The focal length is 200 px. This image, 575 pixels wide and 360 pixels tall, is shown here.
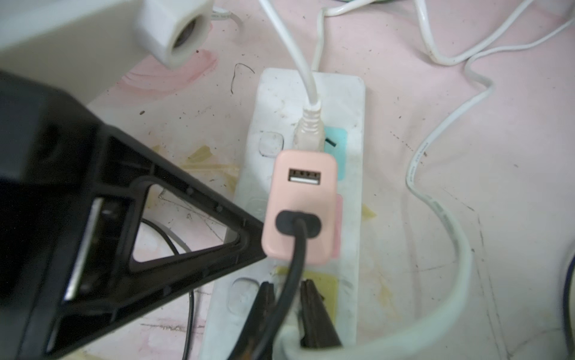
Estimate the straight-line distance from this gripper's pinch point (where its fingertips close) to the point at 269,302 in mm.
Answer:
19

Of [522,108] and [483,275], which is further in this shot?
[522,108]

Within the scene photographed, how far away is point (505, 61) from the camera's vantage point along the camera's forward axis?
0.181m

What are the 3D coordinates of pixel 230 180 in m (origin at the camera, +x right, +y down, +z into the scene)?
(-0.042, 0.002, 0.157)

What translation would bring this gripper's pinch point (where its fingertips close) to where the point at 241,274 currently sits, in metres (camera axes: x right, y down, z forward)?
(-0.025, 0.000, 0.019)

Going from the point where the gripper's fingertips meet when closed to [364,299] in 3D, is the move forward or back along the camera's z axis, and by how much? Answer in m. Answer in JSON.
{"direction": "forward", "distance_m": 0.036}

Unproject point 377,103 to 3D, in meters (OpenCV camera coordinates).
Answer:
(0.080, -0.059, 0.173)

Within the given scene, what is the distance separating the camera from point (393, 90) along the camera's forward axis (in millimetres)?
177

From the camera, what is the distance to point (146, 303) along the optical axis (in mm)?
76

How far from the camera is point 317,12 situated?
208 millimetres

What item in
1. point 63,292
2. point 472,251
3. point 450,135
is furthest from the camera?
point 450,135

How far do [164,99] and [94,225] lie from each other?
0.150 meters

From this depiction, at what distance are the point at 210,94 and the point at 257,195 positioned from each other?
0.108 meters

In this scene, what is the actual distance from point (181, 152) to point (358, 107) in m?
0.142

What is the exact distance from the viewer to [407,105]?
0.172 metres

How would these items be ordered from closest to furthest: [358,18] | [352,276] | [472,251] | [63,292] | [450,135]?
1. [63,292]
2. [352,276]
3. [472,251]
4. [450,135]
5. [358,18]

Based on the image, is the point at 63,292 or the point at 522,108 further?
the point at 522,108

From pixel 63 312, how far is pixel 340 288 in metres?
0.111

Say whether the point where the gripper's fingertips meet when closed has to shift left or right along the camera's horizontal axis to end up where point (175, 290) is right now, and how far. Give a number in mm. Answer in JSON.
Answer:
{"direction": "left", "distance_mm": 46}

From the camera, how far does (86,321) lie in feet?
0.211

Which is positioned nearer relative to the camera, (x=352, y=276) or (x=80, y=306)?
(x=80, y=306)

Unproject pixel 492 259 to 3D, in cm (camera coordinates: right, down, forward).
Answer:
(14.0, 5.1, 13.5)

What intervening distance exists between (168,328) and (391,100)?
23.0 centimetres

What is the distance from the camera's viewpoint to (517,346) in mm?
120

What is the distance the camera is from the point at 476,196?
0.483ft

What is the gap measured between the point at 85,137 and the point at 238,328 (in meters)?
0.104

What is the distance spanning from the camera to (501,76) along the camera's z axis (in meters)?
0.177
